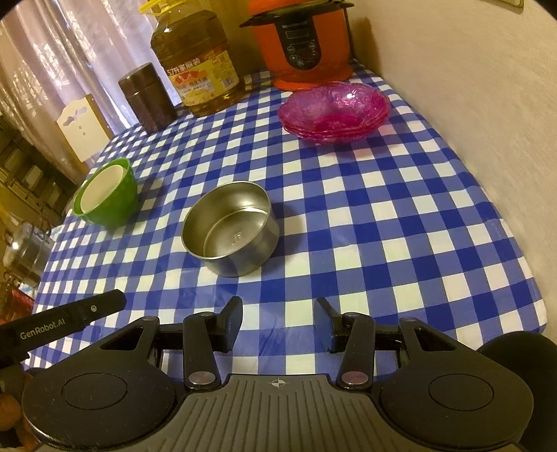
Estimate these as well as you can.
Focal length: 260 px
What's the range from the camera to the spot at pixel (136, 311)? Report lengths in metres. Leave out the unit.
0.312

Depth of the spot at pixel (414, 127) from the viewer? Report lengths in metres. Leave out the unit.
0.365

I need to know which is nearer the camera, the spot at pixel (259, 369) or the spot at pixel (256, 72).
spot at pixel (259, 369)

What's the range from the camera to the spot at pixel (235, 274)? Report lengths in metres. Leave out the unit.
0.295

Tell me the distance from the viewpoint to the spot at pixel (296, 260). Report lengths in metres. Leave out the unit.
0.290

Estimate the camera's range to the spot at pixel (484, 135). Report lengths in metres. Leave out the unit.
0.236

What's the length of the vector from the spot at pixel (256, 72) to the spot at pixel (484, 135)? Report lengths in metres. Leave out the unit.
0.650

